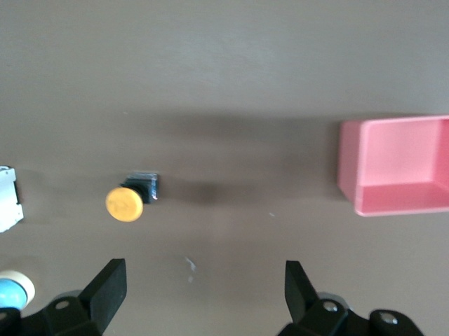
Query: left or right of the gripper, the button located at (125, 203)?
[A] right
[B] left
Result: B
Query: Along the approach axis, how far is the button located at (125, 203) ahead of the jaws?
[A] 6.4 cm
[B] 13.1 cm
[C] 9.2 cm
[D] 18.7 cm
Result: B
